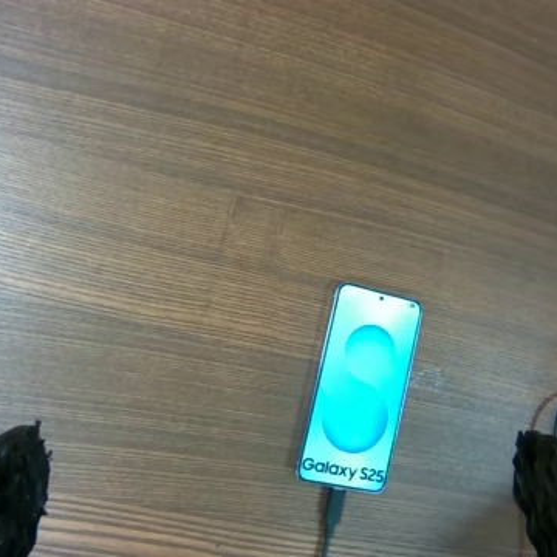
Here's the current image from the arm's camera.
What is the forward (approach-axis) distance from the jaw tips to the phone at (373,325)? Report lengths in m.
0.252
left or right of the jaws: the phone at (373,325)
right
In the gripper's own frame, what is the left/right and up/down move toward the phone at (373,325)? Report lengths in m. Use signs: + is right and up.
[0.062, -0.124]
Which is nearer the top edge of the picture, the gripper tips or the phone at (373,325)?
the phone at (373,325)
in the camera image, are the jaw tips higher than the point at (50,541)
yes
